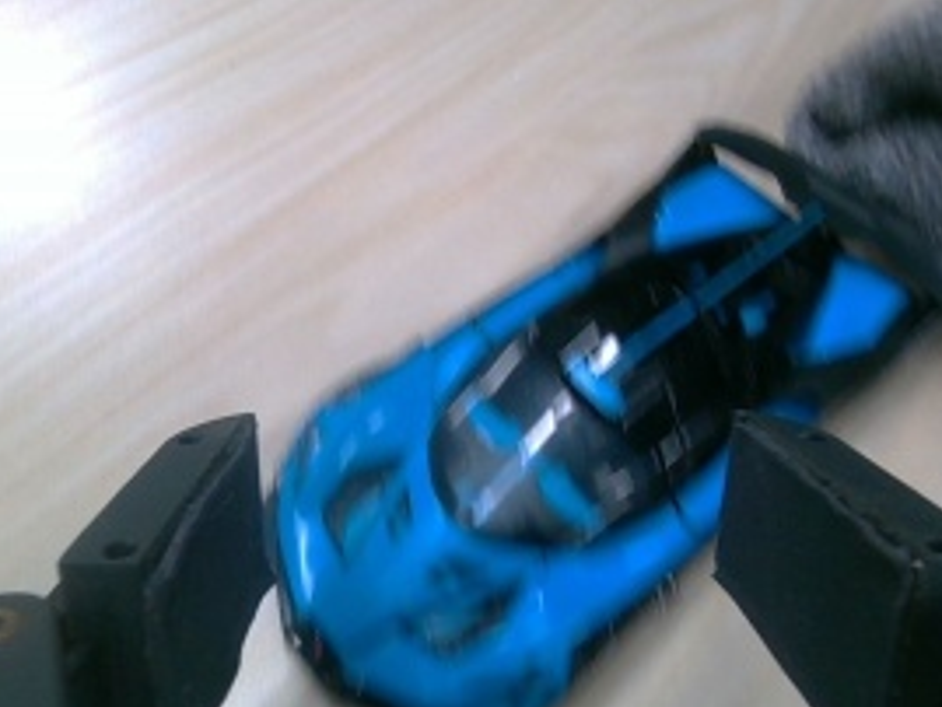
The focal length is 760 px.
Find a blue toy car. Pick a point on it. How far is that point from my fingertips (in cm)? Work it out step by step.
Where the fingertips would meet: at (489, 460), depth ≈ 11.2 cm
Blue toy car: at (499, 477), depth ≈ 13.3 cm
Ahead = object depth − fingertip depth = 13.3 − 11.2 = 2.1 cm
Right of the fingertips ≈ 0.4 cm
Down from the fingertips ≈ 0.4 cm
Total distance = √(ahead² + right² + down²) = √(2.1² + 0.4² + 0.4²) = 2.2 cm
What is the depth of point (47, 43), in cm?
22.9
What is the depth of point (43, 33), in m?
0.231
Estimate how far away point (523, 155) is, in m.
0.215
